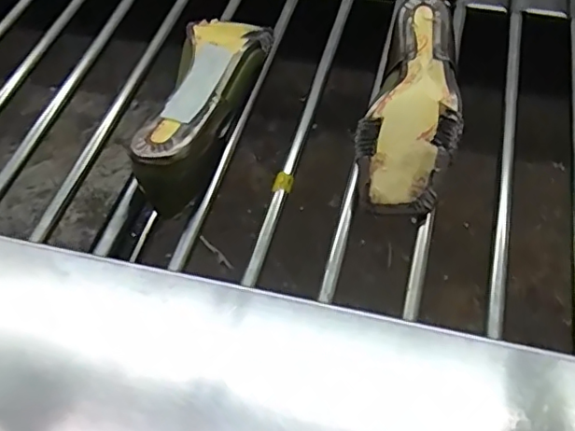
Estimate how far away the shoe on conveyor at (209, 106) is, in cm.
54.6
